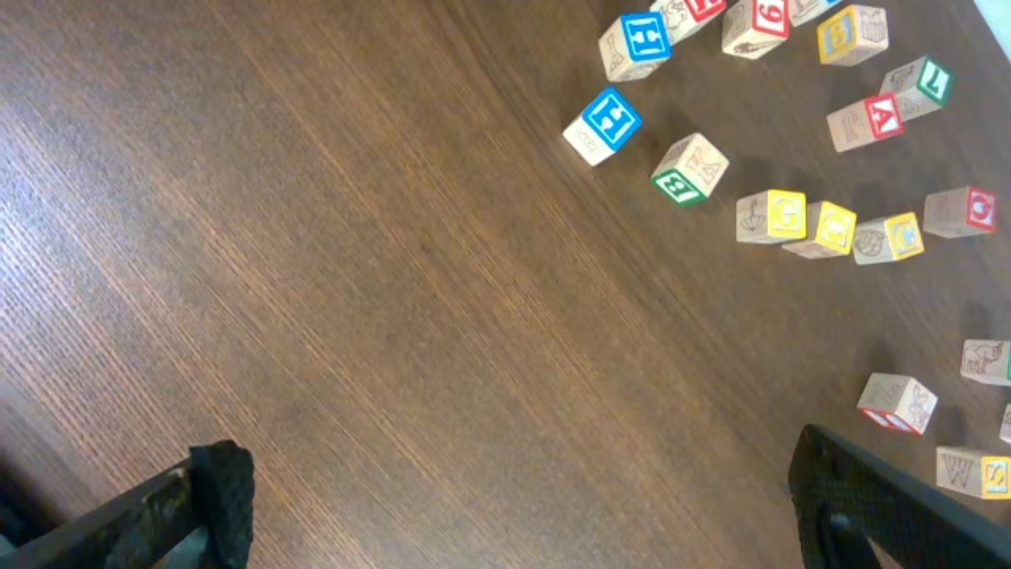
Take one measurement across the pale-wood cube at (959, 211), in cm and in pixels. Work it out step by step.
Physical size ≈ 3.6 cm
Edges: (959, 188), (959, 236)
Size in pixels = 236 − 188 = 48 px
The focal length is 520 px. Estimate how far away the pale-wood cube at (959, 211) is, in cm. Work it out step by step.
Distance from the camera = focal length × physical size / size in pixels = 520 × 3.6 / 48 = 39.0 cm
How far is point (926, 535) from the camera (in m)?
0.064
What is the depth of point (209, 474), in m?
0.079
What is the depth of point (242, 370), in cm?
27.2
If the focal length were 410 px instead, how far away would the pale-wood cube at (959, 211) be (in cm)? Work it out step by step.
Distance from the camera = focal length × physical size / size in pixels = 410 × 3.6 / 48 = 30.8 cm
